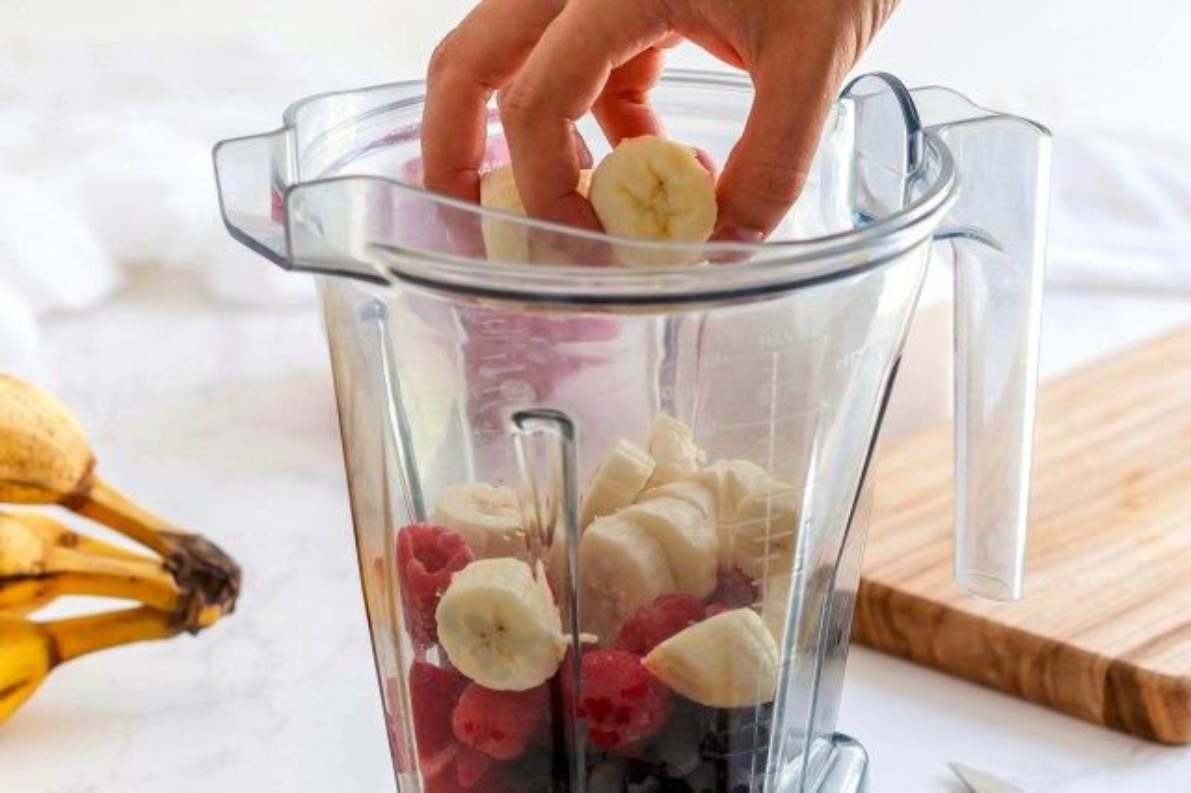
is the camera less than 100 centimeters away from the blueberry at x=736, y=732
Yes.

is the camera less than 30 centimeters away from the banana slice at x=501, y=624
No.

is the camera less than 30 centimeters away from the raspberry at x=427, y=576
No.

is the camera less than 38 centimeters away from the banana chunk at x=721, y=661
No.

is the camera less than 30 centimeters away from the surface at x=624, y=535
No.

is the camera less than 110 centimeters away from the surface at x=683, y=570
Yes.

